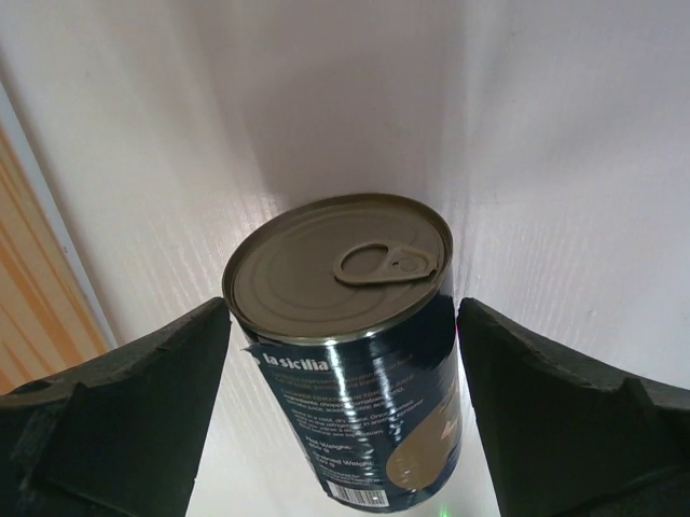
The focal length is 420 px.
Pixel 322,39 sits 13.4 centimetres from the camera.
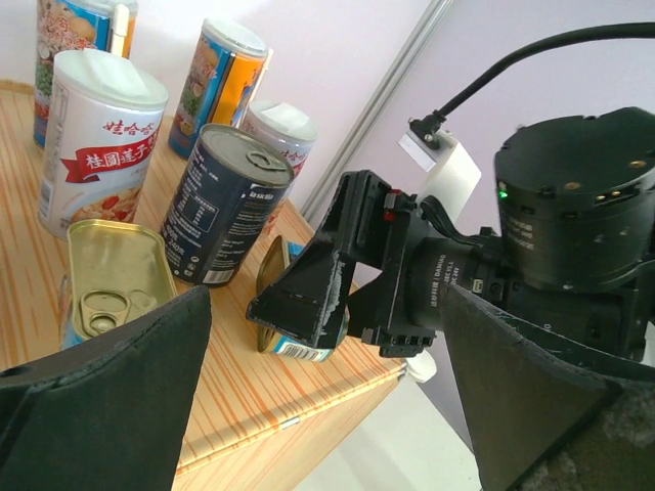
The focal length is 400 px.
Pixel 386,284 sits 22.1 centimetres from the camera.
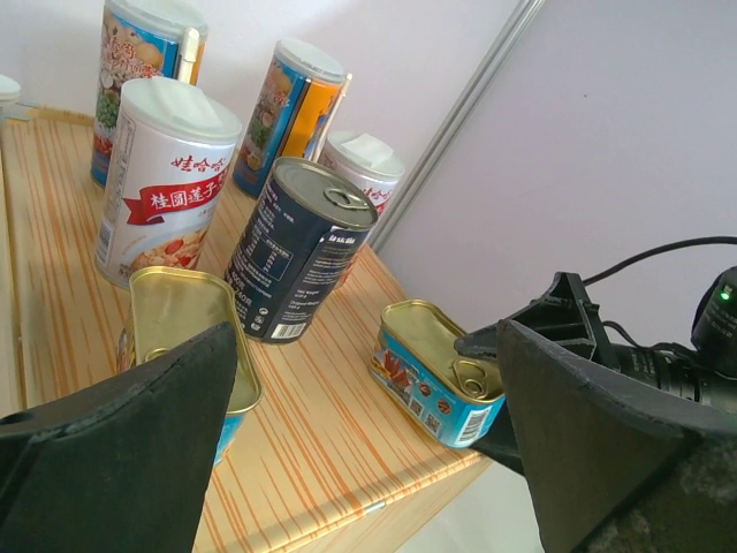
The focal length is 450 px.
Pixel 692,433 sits 5.9 centimetres from the camera.
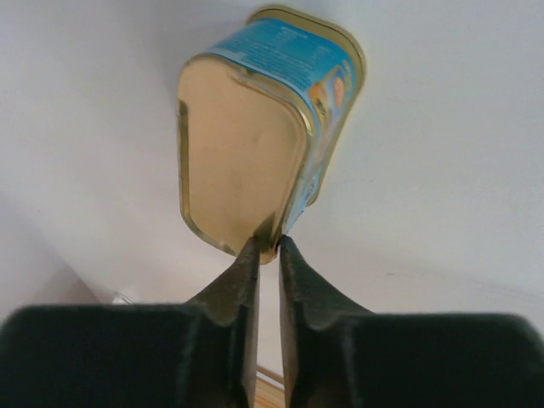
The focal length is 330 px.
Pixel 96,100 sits 21.9 centimetres from the camera.
